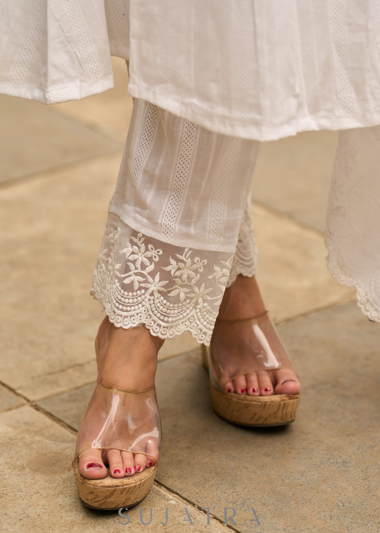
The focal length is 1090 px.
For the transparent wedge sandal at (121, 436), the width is 0.10 metres.
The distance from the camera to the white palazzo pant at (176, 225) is 1.24 metres.
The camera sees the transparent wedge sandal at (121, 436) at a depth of 1.27 metres.
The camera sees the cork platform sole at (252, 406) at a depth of 1.38 metres.
